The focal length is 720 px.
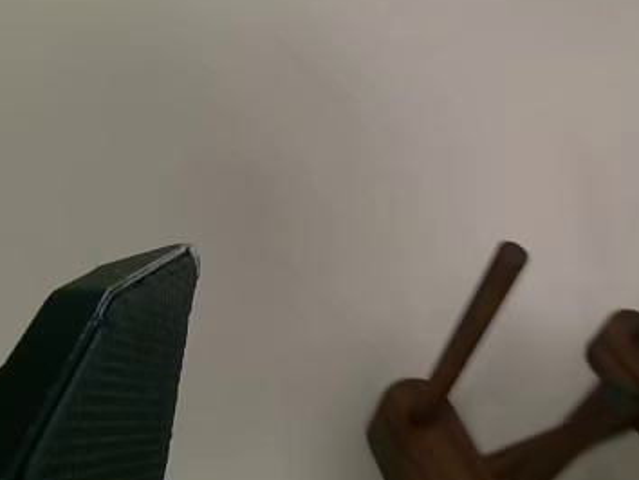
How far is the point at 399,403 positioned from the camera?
0.719 feet

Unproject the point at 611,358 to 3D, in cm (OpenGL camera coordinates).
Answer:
(10.7, -4.4, -25.5)

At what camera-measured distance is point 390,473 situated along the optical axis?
8.56 inches

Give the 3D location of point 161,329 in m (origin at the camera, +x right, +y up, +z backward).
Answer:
(-0.019, -0.011, -0.090)

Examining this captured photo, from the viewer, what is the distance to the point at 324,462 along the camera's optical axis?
22.8cm

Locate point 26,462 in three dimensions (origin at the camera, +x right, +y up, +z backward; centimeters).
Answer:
(-2.4, -1.8, -6.0)

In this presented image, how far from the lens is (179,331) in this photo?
98 mm

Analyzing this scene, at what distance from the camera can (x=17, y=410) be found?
64 millimetres

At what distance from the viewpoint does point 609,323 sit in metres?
0.26

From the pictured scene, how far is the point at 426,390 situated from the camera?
0.676 feet

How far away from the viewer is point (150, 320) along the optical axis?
3.39 inches

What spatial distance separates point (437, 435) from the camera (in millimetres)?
219

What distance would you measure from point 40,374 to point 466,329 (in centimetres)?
13.0
